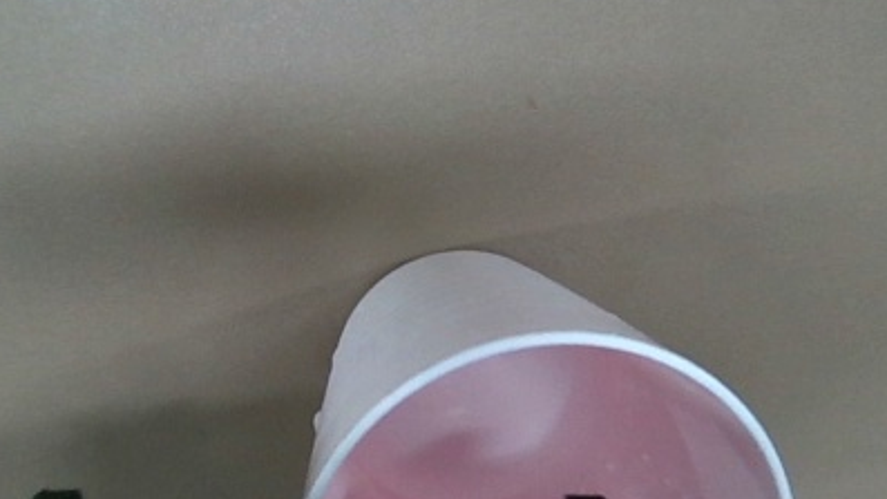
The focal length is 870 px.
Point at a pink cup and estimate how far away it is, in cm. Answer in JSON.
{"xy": [490, 394], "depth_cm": 20.2}
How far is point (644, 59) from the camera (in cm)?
19.2
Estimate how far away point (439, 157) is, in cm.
19.2
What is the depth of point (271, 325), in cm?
19.6
